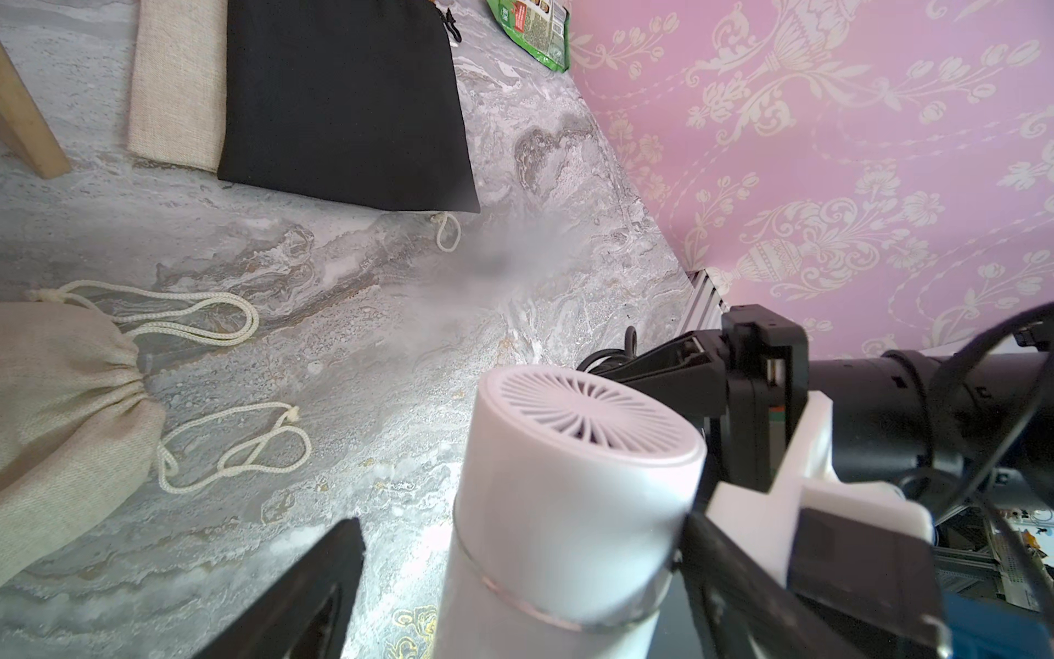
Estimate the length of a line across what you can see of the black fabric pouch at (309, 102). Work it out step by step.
Physical size ≈ 20.6 cm
Endpoints: (226, 101), (460, 106)
Size in the image = √((460 - 226)² + (106 - 101)²) = 234 px
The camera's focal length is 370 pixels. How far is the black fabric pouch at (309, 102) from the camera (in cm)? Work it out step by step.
Depth = focal length · physical size / size in the image = 370 · 20.6 / 234 = 32.6 cm
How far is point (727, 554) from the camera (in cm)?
7.7
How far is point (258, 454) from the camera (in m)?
0.259
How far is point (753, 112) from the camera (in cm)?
56.6
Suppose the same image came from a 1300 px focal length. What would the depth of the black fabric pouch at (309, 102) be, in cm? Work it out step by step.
Depth = focal length · physical size / size in the image = 1300 · 20.6 / 234 = 114.4 cm
